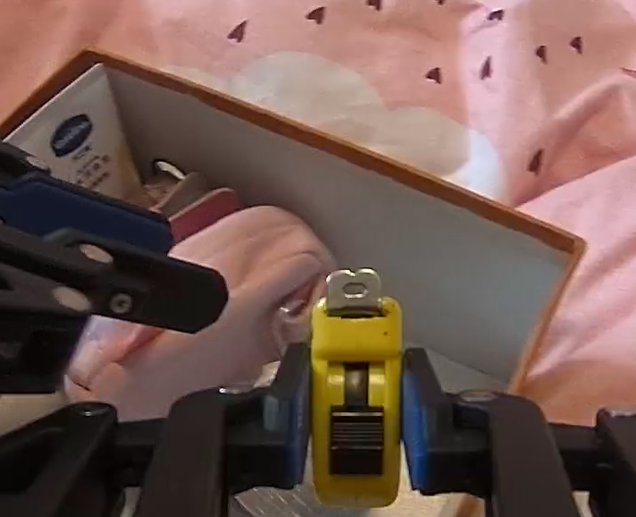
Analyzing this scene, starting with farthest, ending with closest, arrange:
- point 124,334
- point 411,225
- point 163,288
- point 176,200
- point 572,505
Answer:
1. point 176,200
2. point 411,225
3. point 124,334
4. point 163,288
5. point 572,505

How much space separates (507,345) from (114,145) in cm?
18.8

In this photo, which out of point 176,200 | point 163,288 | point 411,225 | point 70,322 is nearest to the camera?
point 70,322

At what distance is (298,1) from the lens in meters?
0.380

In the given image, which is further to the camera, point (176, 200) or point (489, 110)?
point (489, 110)

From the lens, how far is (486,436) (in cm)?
9.4

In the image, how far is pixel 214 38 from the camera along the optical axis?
0.375 meters

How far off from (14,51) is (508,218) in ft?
1.001

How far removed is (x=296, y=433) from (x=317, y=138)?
0.151 meters

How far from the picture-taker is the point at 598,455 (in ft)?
0.273

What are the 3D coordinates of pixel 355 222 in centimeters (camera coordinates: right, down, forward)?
(1.4, -1.4, 25.8)

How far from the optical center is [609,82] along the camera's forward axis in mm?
362

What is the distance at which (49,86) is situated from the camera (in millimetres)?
255

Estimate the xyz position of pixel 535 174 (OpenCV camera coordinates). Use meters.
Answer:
(0.115, -0.043, 0.340)

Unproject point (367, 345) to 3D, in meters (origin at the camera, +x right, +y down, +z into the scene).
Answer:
(0.010, 0.017, 0.130)

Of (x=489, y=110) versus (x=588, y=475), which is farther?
(x=489, y=110)

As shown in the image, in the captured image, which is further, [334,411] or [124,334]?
[124,334]

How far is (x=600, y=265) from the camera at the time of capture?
0.278m

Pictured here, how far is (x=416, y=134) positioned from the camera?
0.360m

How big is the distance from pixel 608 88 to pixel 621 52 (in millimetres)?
68

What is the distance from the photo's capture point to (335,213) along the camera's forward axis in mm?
261

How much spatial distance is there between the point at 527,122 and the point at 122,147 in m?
0.209

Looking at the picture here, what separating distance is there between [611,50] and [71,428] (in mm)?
421
